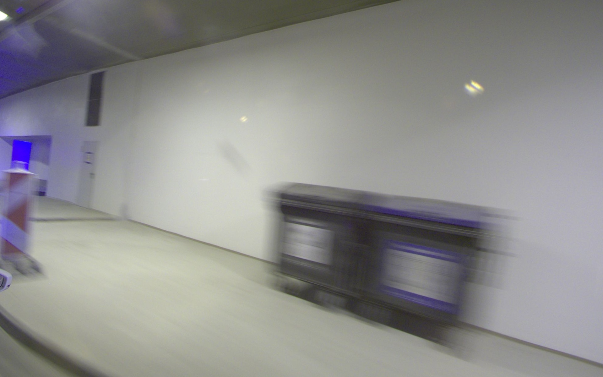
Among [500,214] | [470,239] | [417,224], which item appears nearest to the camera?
[470,239]

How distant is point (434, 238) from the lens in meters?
3.17

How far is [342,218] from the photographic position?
3.62 meters

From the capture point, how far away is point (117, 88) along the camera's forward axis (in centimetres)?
905

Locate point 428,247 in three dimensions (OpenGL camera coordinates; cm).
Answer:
(129, -50, -319)

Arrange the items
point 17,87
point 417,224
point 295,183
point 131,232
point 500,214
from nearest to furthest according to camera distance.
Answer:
point 417,224, point 500,214, point 295,183, point 131,232, point 17,87

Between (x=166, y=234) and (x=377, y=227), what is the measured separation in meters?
5.52

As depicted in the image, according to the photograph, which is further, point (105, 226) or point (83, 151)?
point (83, 151)

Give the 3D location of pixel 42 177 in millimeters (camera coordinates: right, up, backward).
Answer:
(-14510, 1017, -17272)

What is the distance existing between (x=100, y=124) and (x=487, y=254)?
10.7 metres

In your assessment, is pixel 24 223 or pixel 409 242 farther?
pixel 24 223

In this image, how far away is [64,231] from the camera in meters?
6.22

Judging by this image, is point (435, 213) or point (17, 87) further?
point (17, 87)

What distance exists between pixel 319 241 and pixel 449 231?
144 centimetres

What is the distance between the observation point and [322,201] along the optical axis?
12.2ft

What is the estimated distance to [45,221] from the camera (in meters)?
7.24

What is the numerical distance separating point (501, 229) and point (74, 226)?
8.03 m

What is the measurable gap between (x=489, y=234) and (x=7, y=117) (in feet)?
71.7

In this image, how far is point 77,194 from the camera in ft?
33.1

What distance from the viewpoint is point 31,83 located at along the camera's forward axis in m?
12.4

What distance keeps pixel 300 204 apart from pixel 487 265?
85.6 inches

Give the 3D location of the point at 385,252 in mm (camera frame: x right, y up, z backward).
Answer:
(911, -591, -3434)

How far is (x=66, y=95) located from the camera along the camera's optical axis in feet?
36.6
